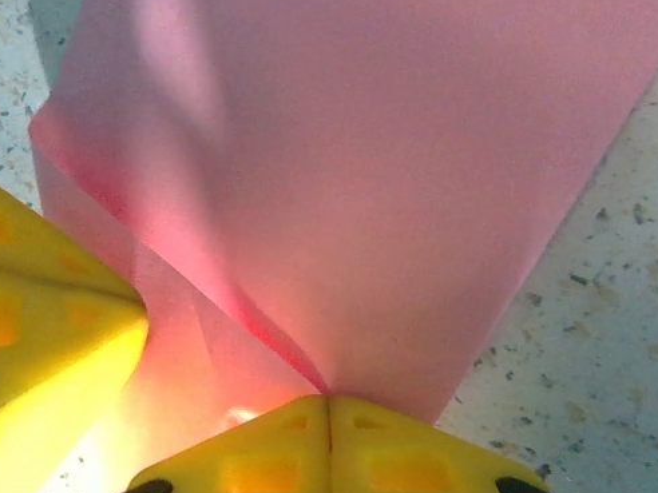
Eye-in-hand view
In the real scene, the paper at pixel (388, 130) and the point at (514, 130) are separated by 1.9 cm, point to point.
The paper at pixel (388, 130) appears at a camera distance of 8.4 cm.
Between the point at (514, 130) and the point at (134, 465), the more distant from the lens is the point at (134, 465).
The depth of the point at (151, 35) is 9.7 cm.
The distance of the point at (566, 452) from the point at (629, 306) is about 2.5 cm.
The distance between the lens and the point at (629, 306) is 7.6 cm.
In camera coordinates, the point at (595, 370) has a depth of 7.9 cm.
